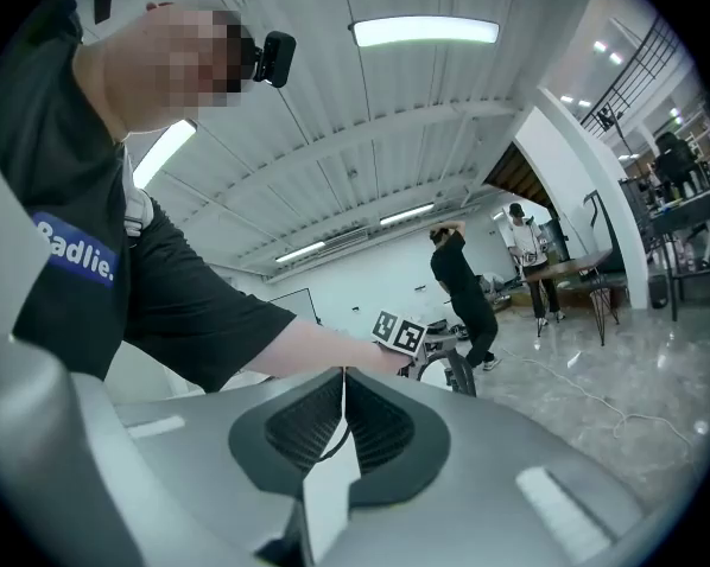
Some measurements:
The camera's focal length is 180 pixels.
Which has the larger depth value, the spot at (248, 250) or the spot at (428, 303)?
spot at (428, 303)
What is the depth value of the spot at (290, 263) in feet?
15.4
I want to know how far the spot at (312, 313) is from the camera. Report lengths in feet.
11.7
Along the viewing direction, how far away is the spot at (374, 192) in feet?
10.1
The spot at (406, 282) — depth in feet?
15.0
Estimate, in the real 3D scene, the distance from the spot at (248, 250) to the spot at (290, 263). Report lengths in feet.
4.2
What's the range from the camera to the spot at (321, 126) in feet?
4.9
